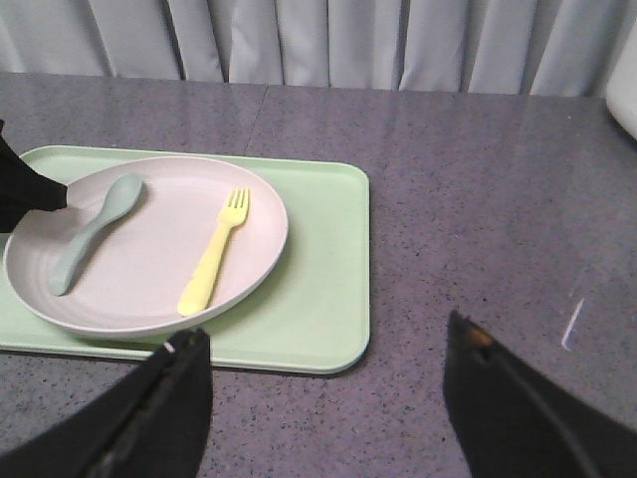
(1) Measure the gap from the fingertips to the teal spoon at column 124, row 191. Use centimeters. Digits only.
Solution: 40.8
(2) How much left-right adjustment before the fingers are lined up with the plate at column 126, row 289? Use centimeters.
Solution: left 15.7
(3) Give the along-axis distance from the fingertip plane to the plate. Use centimeters. Digits only.
Solution: 25.5
(4) The light-green tray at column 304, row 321 is on the left or the right of the end effector?
Solution: left
